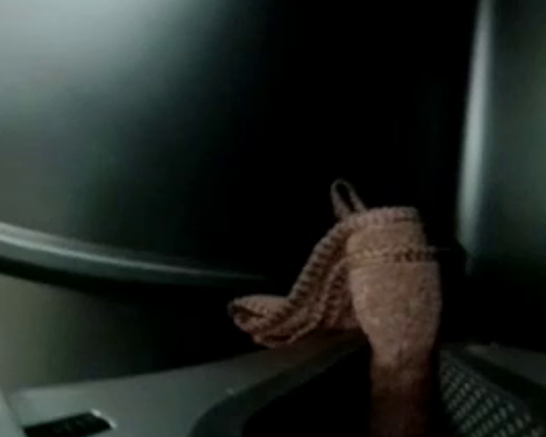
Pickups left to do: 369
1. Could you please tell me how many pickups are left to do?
There are 369 pickups left to do.
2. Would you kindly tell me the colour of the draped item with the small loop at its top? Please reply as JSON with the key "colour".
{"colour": "pinkish brown"}
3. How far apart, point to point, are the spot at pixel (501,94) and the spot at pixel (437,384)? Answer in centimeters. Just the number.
14.4
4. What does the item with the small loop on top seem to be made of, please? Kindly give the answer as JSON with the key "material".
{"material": "textured fabric"}
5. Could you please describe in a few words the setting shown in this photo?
A dark, smooth-walled interior, possibly a machine drum
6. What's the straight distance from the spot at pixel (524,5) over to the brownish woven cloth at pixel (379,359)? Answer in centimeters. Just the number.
19.1
